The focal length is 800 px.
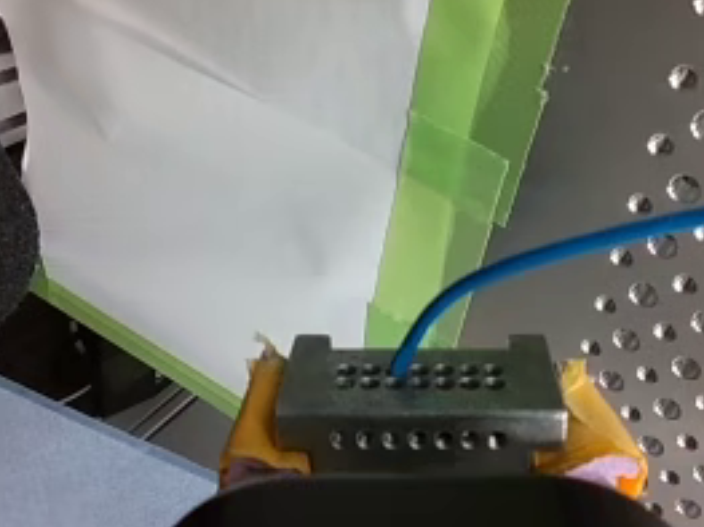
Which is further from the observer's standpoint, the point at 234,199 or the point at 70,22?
the point at 70,22

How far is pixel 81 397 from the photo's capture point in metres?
0.956

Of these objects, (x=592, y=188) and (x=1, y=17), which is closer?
(x=592, y=188)

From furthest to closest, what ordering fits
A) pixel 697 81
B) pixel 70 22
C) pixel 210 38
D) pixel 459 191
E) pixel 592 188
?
pixel 70 22 > pixel 210 38 > pixel 459 191 > pixel 592 188 > pixel 697 81

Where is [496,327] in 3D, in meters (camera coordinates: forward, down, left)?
(0.295, 0.024, -0.053)

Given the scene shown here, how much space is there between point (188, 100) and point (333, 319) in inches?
4.42

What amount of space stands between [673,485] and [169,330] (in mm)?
284

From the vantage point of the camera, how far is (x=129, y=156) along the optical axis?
0.407 metres

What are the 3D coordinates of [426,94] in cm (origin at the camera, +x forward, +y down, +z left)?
(25.8, -5.4, -2.4)

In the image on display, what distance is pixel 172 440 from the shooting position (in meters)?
1.047

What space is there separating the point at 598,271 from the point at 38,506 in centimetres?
41.2

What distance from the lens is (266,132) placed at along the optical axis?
0.323m

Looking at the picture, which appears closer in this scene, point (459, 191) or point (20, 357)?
point (459, 191)

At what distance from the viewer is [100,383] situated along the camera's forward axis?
0.940 m

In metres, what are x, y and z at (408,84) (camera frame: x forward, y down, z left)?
(0.262, -0.058, -0.018)

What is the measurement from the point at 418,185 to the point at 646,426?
0.115 m

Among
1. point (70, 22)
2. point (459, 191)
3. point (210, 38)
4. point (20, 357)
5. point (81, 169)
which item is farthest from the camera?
point (20, 357)

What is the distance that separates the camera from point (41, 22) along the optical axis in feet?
1.360

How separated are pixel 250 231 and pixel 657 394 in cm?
18.6

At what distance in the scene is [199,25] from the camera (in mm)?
322

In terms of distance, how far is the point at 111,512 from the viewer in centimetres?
49.0

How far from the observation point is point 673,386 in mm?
258

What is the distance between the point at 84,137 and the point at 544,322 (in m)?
0.271
